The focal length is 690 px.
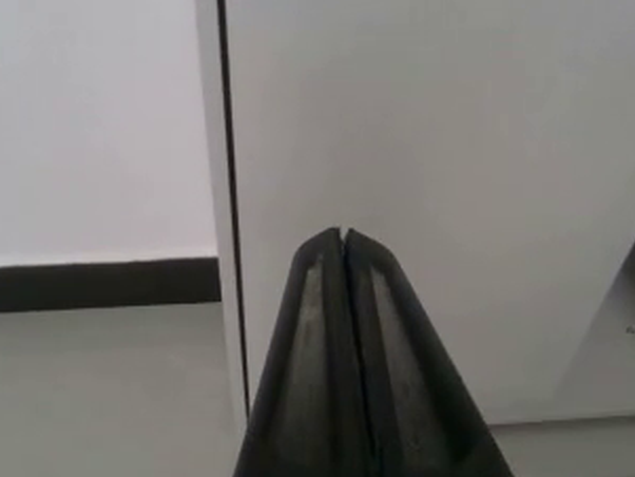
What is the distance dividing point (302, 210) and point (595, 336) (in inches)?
13.56

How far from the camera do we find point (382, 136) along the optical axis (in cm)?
31.1

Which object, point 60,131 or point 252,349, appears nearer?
point 252,349

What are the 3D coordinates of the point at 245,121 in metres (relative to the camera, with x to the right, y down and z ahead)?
(-0.031, -0.049, 0.294)

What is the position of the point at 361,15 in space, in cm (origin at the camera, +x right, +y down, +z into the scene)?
(1.7, -8.5, 27.0)

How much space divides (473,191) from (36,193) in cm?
41.7

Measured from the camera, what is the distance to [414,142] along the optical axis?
31.5cm

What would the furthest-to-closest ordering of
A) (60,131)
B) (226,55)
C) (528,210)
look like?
(60,131) → (528,210) → (226,55)

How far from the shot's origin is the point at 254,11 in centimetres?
26.1

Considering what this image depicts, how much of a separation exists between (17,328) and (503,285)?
495 mm

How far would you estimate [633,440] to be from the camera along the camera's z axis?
2.056 feet

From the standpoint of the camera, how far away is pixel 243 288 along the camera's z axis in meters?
0.36

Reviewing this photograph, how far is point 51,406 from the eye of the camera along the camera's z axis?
24.51 inches

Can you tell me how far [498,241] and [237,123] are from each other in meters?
0.16

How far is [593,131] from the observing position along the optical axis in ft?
1.07

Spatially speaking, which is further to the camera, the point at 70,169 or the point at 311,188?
the point at 70,169

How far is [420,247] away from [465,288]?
0.05 m

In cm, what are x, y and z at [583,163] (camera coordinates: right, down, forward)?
(12.8, -3.6, 34.0)

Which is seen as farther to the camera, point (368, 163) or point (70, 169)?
point (70, 169)

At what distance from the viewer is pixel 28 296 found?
0.66 m

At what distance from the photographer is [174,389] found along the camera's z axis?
0.64m

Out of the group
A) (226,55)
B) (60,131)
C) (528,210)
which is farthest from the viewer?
(60,131)

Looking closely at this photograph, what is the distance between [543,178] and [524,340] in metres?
0.14
